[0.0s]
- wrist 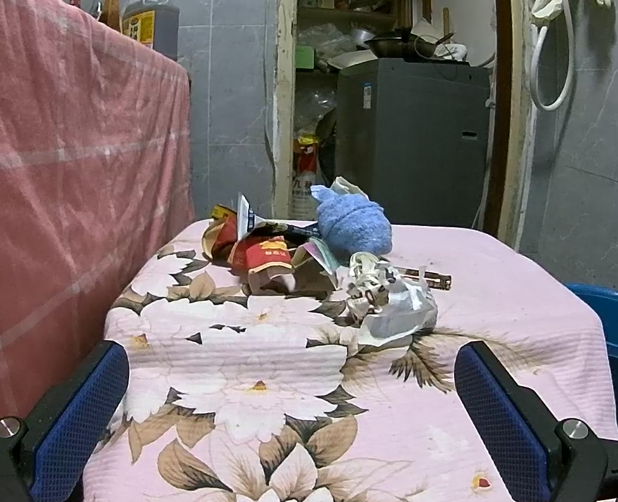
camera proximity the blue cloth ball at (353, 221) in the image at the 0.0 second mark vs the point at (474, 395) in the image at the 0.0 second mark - The point at (474, 395) in the image at the 0.0 second mark
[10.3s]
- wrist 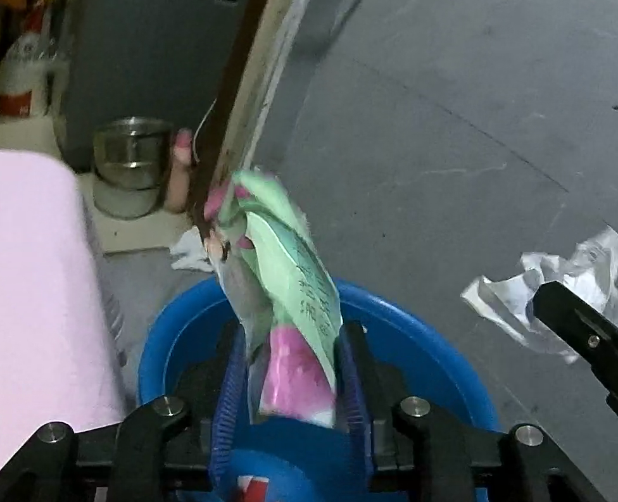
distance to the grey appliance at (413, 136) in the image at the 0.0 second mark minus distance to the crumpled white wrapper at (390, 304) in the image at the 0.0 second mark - 1069mm
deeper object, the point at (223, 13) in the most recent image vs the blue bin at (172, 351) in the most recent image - The point at (223, 13) in the most recent image
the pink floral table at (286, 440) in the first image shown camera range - 191mm
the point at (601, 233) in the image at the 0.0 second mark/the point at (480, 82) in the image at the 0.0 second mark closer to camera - The point at (601, 233) in the image at the 0.0 second mark
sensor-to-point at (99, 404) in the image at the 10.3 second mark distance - 124mm
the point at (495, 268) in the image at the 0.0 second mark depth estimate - 414mm
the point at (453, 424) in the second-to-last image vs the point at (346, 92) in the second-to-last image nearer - The point at (453, 424) in the second-to-last image
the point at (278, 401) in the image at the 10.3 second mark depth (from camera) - 93mm
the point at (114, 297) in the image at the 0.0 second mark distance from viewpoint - 350mm
